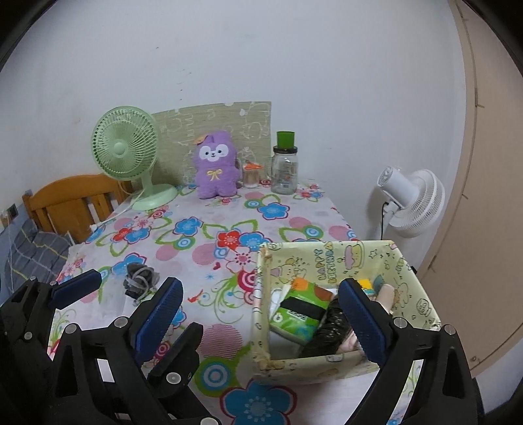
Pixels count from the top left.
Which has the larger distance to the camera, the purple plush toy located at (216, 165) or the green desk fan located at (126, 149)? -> the purple plush toy
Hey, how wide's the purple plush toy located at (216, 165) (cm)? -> 13.1 cm
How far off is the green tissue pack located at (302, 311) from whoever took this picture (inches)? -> 8.4 in
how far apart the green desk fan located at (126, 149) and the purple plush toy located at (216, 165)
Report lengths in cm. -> 27.1 cm
